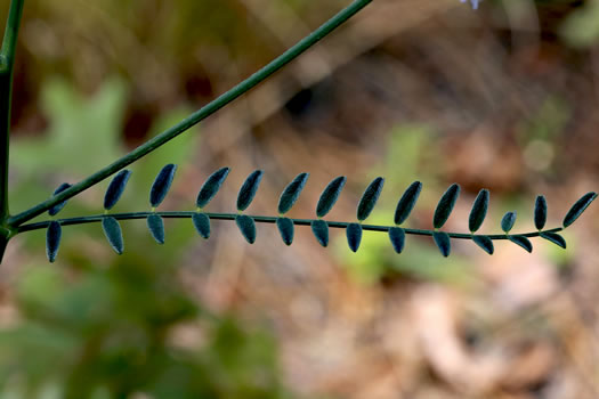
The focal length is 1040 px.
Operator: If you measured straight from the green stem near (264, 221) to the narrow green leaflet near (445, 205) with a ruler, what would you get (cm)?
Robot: I get 3.6 centimeters.
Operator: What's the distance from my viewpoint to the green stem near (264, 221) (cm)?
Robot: Somewhere near 18.4 centimeters.
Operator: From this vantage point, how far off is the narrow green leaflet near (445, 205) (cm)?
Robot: About 19.5 centimeters from the camera.
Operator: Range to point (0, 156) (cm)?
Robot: It's 18.7 centimeters away.
